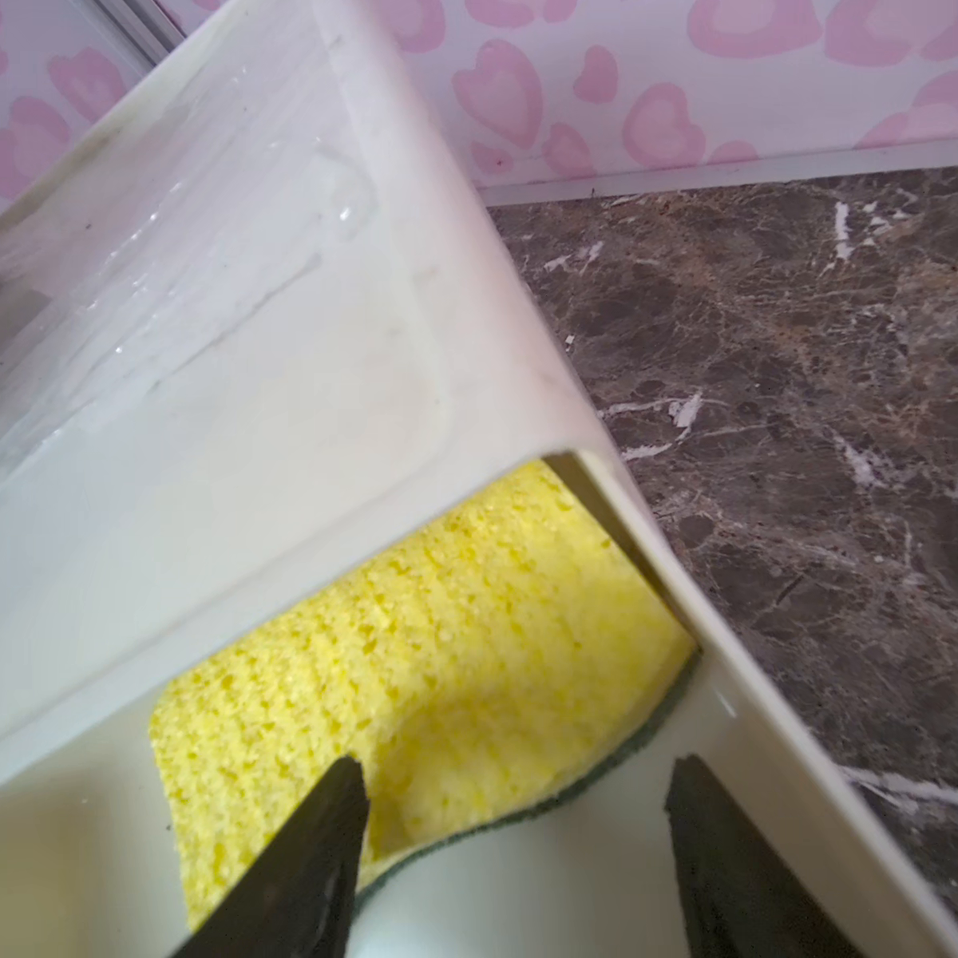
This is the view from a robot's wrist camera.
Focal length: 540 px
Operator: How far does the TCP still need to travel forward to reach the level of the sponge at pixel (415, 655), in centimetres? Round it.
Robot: About 2 cm.
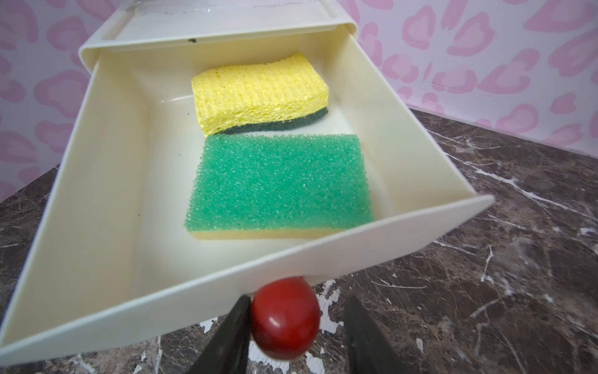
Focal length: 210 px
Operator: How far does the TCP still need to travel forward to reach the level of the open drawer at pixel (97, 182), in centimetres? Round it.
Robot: About 4 cm.
